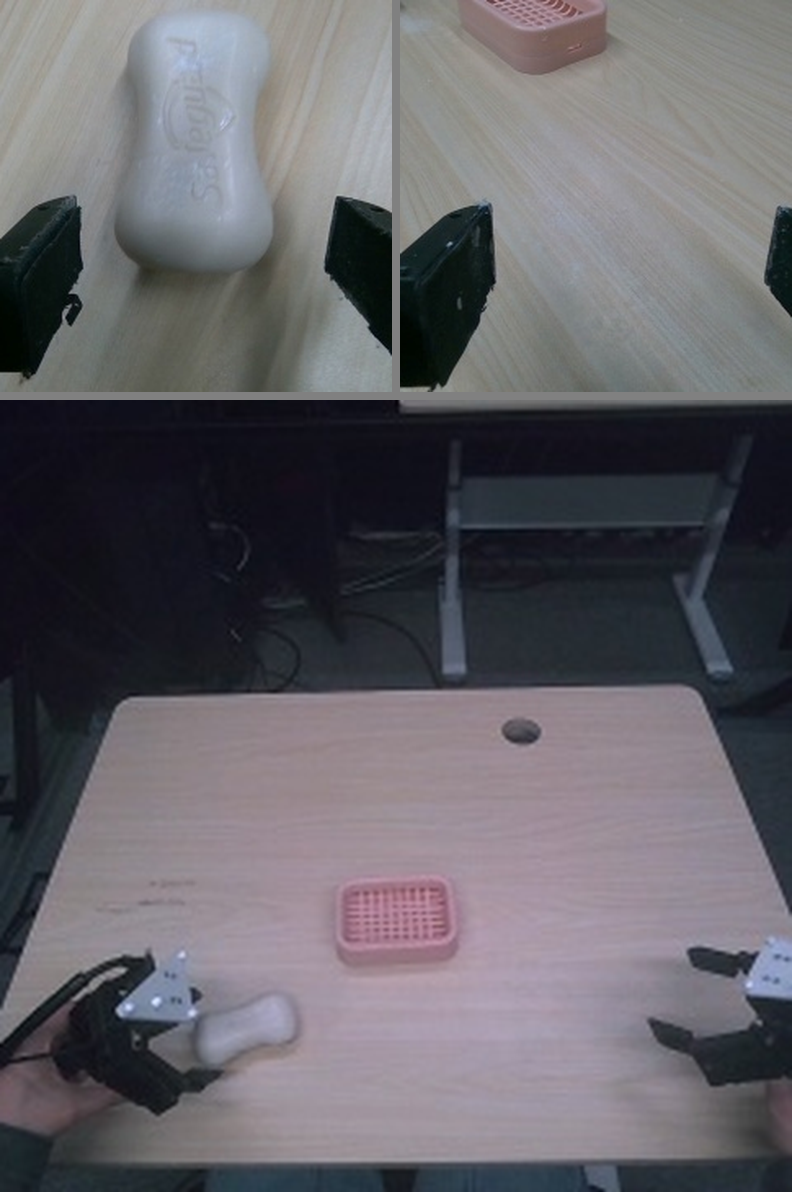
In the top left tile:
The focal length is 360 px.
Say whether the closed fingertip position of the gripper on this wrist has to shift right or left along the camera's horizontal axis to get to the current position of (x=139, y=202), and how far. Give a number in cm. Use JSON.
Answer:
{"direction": "left", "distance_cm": 2.0}

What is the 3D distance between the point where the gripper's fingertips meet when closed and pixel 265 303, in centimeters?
4.2

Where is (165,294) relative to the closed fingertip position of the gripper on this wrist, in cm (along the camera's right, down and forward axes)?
(-1.4, 2.9, 1.8)

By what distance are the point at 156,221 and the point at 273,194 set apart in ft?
0.17

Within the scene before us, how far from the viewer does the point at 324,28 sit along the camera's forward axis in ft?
0.49

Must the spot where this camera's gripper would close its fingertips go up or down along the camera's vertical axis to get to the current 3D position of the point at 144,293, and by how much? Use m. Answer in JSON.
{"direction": "down", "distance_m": 0.029}

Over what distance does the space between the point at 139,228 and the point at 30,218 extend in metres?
0.04

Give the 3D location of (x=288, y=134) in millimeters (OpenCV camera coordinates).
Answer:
(36, -24, 142)

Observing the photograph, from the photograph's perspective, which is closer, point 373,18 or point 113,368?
point 113,368

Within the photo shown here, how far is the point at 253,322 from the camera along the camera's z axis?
13.0 cm

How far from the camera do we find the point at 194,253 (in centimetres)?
10.7

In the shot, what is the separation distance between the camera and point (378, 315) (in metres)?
0.08

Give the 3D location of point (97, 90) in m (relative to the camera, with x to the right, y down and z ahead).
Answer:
(-0.043, -0.045, 0.150)

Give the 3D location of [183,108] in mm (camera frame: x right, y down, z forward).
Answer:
(-4, -28, 113)

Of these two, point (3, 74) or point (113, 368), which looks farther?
point (3, 74)

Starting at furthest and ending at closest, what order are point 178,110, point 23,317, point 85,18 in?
point 85,18 > point 178,110 > point 23,317

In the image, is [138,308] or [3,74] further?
[3,74]

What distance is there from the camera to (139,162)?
4.41 inches

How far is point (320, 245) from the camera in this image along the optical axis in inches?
5.27

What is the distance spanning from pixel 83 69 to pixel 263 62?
3.08 inches

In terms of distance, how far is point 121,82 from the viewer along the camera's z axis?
150 mm

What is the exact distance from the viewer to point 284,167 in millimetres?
140

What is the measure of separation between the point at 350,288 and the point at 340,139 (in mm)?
70

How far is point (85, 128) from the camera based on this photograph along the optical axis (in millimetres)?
146

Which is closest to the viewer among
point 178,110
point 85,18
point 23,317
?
point 23,317

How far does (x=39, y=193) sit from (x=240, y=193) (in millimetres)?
84
